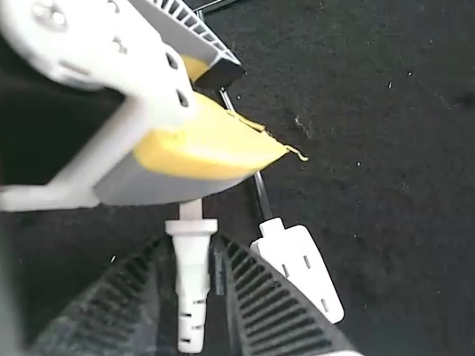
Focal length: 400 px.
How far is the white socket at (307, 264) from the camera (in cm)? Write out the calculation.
Real size ≈ 4.7 cm
Edge pixels: (262, 223), (336, 291)
Size in the image = √((336 - 262)² + (291 - 223)²) = 100 px
Distance from the camera = focal length · real size / size in the image = 400 · 4.7 / 100 = 18.8 cm
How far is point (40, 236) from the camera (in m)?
0.186
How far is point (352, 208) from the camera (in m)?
0.229
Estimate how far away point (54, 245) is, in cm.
18.7
